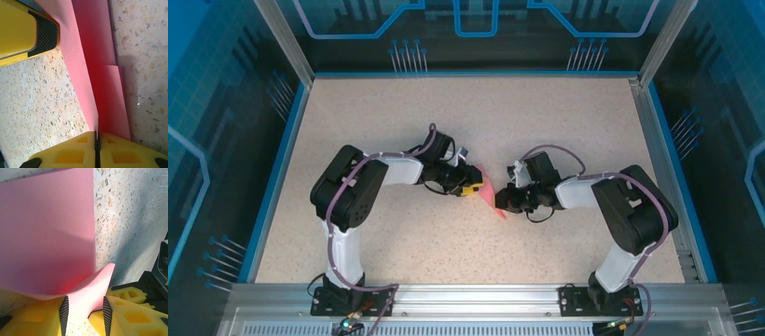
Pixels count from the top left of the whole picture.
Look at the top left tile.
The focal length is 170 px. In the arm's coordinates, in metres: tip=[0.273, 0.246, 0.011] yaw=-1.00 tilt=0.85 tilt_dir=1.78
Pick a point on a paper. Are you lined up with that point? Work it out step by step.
Paper: pixel (85, 59)
Spot straight below the gripper: (104, 136)
Gap right in the picture ≈ -0.002 m
Gap up in the picture ≈ 0.045 m
Picture right, in the arm's axes = (cos(yaw), sin(yaw)) = (cos(-1.00), sin(-1.00)) = (0.540, -0.841)
Picture up, in the arm's axes = (-sin(yaw), cos(yaw)) = (0.841, 0.540)
Move = gap right · picture right + gap up · picture up = -0.002 · (0.540, -0.841) + 0.045 · (0.841, 0.540) = (0.037, 0.026) m
New position = tip + move = (0.273, 0.246) + (0.037, 0.026) = (0.310, 0.272) m
Distance to move = √(0.037² + 0.026²) = 0.045 m
Lined up (within 0.02 m)? 0.045 ≥ 0.02, so no
